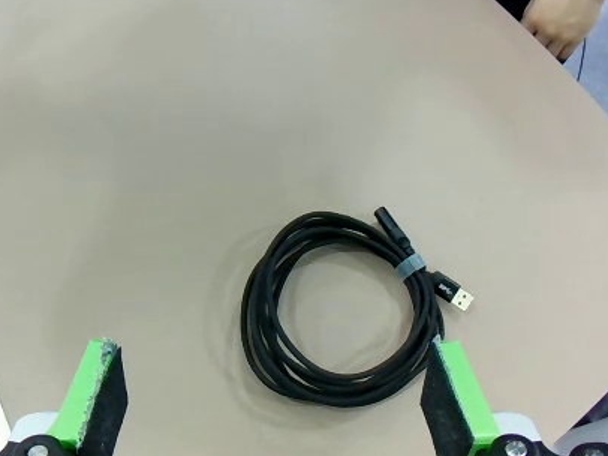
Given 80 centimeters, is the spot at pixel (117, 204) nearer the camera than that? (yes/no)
Yes

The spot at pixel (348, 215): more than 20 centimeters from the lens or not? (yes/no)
Yes

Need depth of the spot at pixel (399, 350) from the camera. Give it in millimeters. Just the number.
339

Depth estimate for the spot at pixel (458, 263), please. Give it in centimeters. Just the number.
39.7

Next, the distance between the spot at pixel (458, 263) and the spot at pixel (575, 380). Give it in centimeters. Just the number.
13.0

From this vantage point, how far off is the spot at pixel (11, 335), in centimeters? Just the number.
33.0

